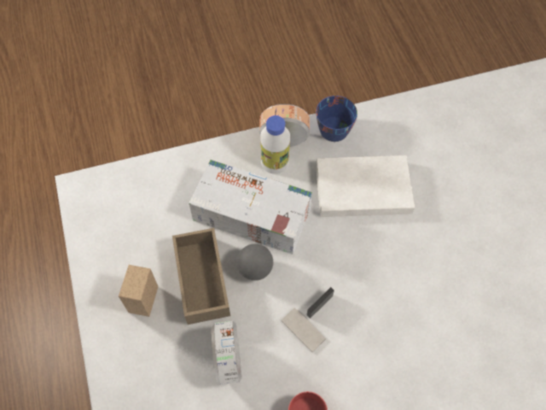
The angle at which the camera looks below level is 62 degrees.
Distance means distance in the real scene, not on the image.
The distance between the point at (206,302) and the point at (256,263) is 0.10 meters.
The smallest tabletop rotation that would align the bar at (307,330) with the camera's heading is 45 degrees.
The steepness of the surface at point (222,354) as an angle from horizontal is 19 degrees.
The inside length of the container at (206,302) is 0.12 meters.
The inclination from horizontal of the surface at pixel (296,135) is 90 degrees.
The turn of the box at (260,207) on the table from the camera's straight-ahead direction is 71 degrees.
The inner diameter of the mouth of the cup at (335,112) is 0.07 meters.
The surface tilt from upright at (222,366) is 51 degrees.
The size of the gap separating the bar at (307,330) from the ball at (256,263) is 0.06 meters.
